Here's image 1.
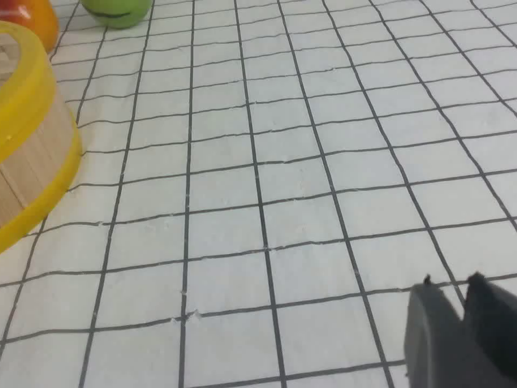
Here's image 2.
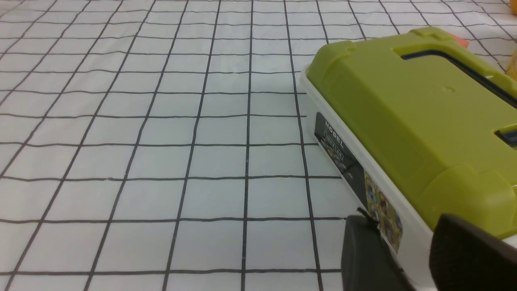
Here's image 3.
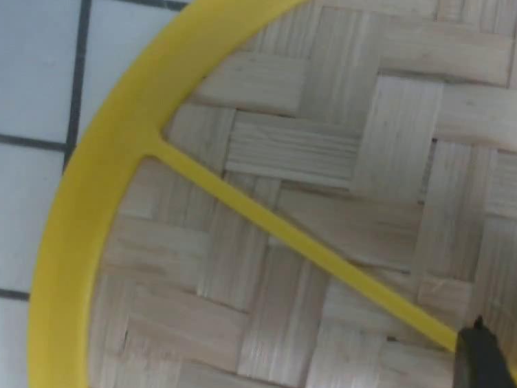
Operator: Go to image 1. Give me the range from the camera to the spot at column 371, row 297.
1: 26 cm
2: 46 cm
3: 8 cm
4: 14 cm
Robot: 1
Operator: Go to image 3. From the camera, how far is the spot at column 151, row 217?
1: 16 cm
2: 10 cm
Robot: 1
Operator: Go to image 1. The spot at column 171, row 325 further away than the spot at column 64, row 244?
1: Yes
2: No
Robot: 2
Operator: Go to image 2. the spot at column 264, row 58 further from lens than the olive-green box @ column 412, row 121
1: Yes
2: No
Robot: 1
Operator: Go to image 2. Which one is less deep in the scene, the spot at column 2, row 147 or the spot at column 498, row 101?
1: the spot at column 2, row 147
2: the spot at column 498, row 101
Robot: 2
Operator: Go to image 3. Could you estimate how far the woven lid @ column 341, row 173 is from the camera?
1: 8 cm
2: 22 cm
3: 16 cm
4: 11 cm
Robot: 3
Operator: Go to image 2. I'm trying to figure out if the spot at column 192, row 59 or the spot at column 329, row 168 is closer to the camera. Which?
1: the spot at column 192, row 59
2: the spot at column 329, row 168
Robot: 2
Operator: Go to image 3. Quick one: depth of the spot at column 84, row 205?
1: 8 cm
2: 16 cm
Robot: 2
